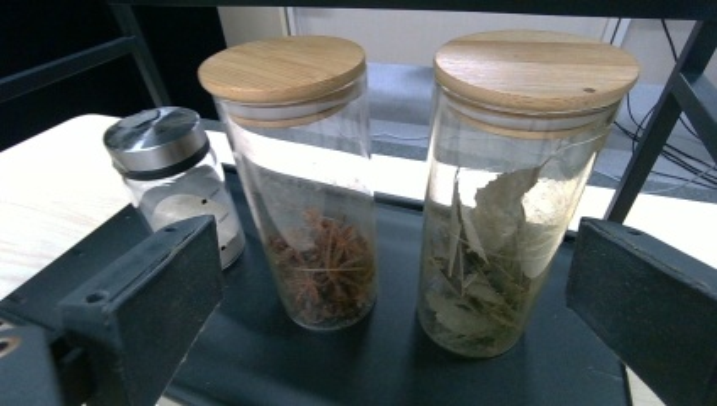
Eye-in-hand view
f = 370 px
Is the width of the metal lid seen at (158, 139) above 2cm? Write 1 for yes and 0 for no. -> 1
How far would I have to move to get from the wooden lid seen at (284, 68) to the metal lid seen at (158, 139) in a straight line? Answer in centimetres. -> 10.8
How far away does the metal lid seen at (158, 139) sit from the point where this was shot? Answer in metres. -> 0.206
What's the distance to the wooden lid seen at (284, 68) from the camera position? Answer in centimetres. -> 14.0
